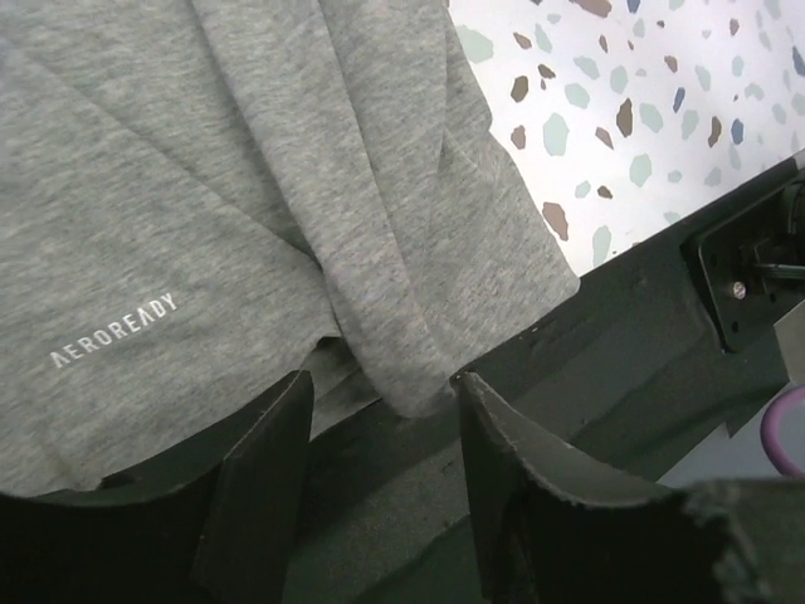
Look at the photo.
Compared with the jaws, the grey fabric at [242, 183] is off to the left.
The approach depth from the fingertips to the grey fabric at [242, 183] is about 2 inches.
